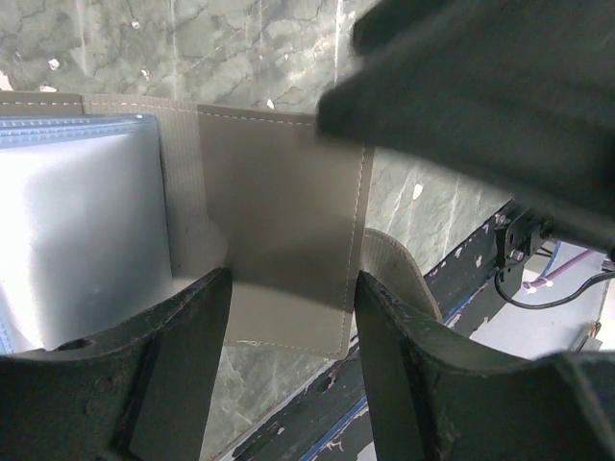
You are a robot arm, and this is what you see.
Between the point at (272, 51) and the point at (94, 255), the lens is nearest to the point at (94, 255).
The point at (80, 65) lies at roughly 11.9 cm from the camera.
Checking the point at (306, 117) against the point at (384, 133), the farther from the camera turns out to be the point at (306, 117).
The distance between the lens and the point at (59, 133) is 10.1 cm.
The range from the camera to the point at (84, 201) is 11.0 cm.
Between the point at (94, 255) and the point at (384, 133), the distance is 9.4 cm.
